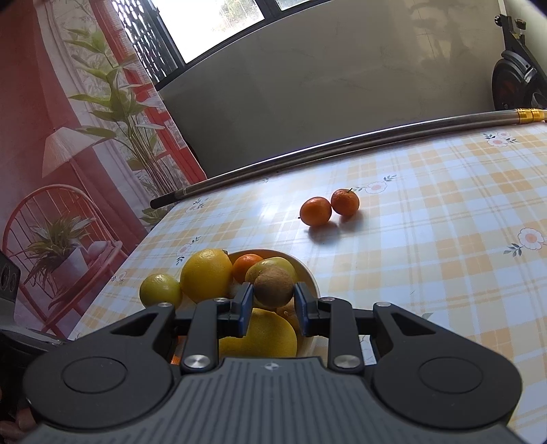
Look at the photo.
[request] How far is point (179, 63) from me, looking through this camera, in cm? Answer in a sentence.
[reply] The depth of point (179, 63) is 146.8 cm.
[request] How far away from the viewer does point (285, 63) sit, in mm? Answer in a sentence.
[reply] The depth of point (285, 63) is 1214 mm.
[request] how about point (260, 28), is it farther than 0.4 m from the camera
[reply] Yep
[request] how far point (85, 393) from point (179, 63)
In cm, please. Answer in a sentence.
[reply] The vector from point (85, 393) to point (179, 63) has a length of 196.4 cm.
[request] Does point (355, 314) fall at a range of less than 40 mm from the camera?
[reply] Nope
